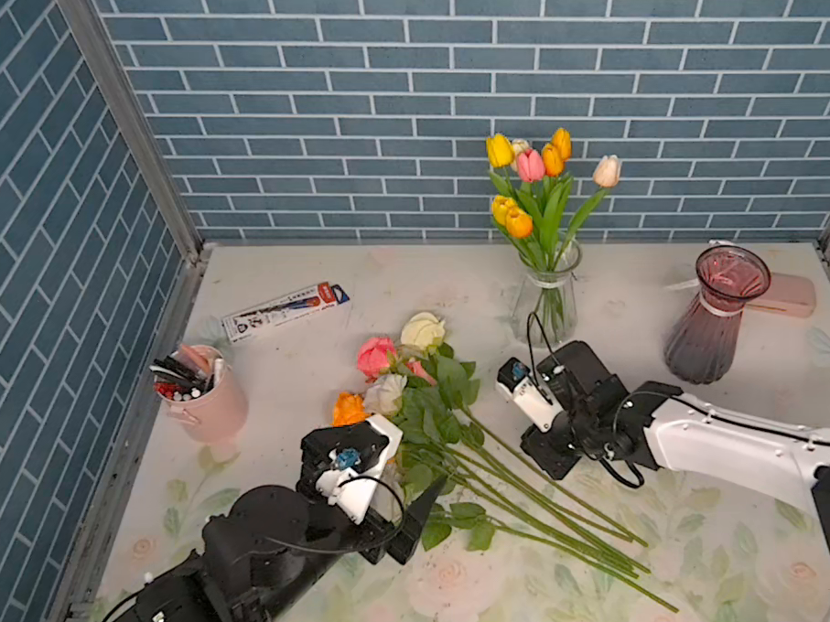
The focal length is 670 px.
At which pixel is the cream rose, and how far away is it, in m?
(421, 327), 1.060 m
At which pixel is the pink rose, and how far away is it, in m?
(372, 357), 1.001 m
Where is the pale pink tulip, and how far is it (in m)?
(607, 175), 0.935 m
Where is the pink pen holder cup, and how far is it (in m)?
(206, 392), 0.895 m
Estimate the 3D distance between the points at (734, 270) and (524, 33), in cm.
44.9
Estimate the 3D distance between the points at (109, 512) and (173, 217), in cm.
51.5
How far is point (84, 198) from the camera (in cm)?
94.9
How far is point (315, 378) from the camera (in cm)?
105.2
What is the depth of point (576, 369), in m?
0.71
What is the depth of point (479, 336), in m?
1.12
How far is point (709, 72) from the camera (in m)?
1.01
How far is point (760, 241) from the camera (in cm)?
126.2
